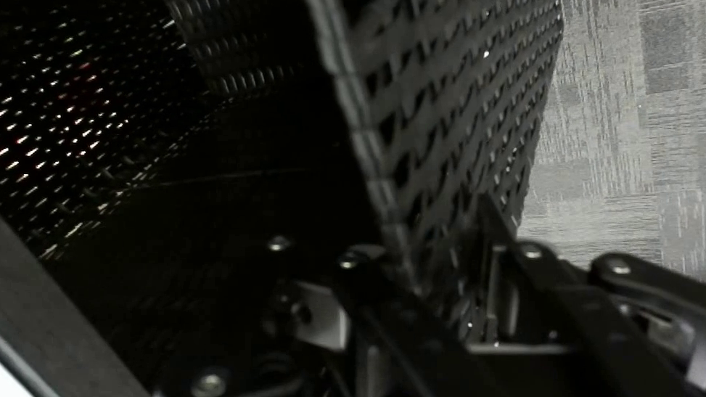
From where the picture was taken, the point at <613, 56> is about 1.275 m away.
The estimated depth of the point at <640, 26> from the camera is 1.213 m.
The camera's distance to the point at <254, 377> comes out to 0.089 m.
